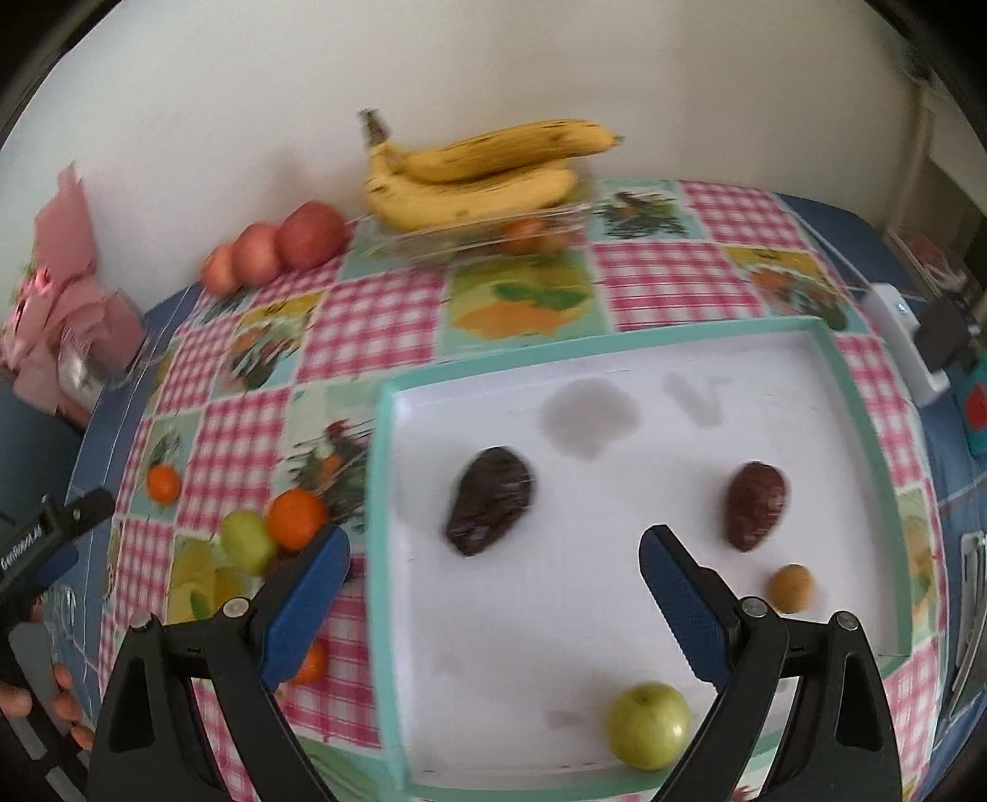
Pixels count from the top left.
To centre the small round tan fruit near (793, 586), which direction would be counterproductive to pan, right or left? left
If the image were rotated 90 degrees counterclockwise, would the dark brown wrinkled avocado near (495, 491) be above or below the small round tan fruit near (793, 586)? below
